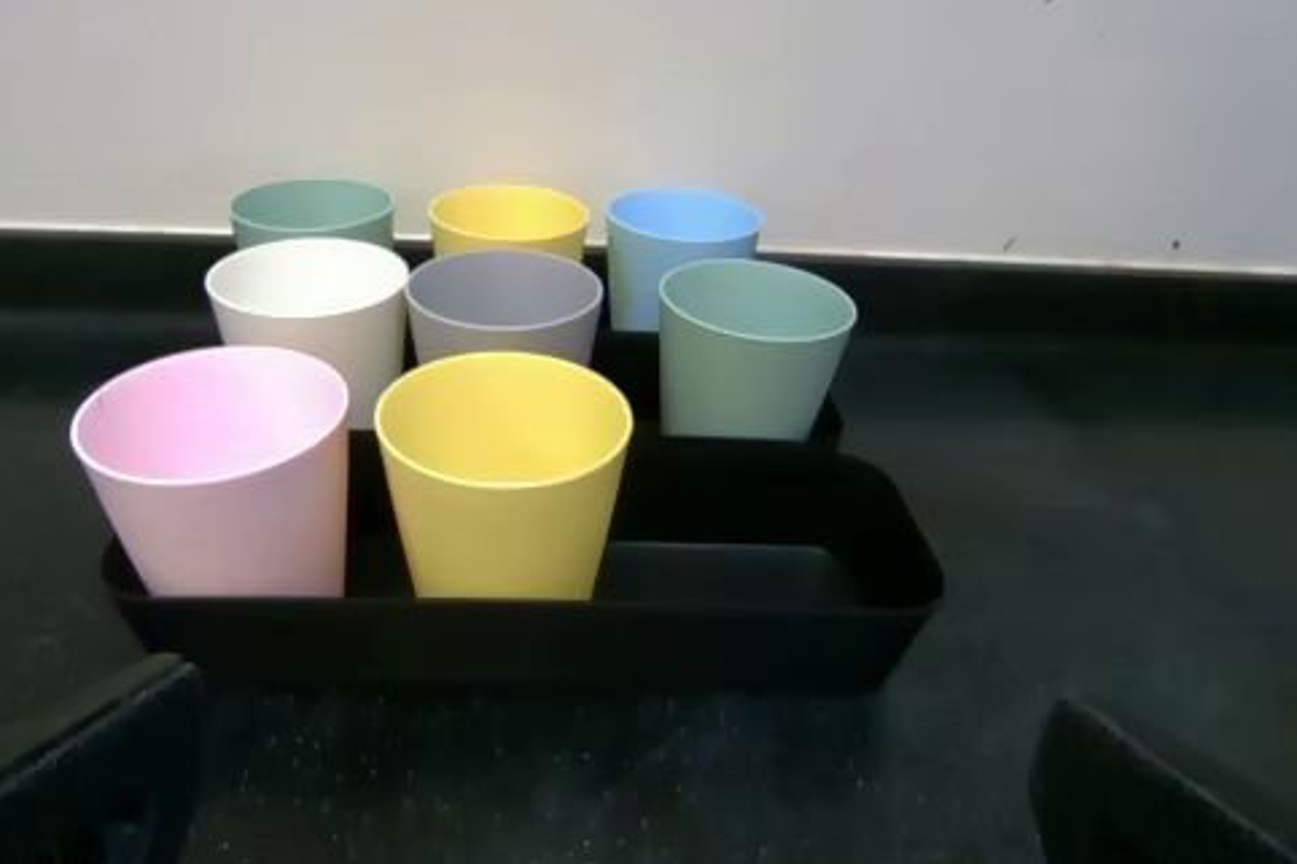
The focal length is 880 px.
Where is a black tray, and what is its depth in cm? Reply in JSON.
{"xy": [770, 574], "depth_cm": 33.5}
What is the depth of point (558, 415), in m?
0.285
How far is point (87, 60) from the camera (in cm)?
41.8
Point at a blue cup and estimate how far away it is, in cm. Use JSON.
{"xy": [711, 216], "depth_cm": 43.5}
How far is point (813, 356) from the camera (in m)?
0.316
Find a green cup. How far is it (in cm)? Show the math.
Location: (741, 340)
Opposite edges: (661, 345), (844, 352)
Apparent span = √((844 - 661)² + (352 - 345)²) = 183 px
Physical span ≈ 6.8 cm
Depth = focal length · physical span / apparent span = 880 · 6.8 / 183 = 32.7 cm
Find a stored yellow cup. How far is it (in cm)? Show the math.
Location: (501, 426)
Opposite edges: (501, 595), (505, 352)
Apparent span = √((505 - 501)² + (595 - 352)²) = 243 px
Physical span ≈ 7.9 cm
Depth = focal length · physical span / apparent span = 880 · 7.9 / 243 = 28.6 cm
